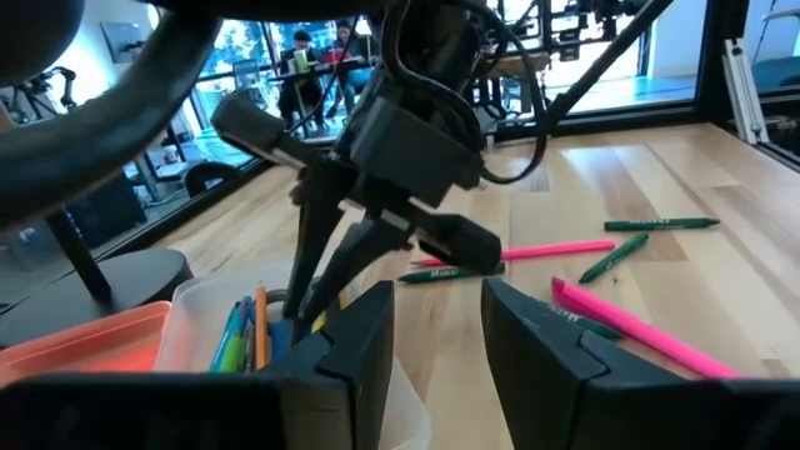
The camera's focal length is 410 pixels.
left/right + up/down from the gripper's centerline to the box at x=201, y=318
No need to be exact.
left by 170 mm, then down by 120 mm
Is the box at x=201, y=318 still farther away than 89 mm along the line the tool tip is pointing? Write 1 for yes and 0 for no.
1
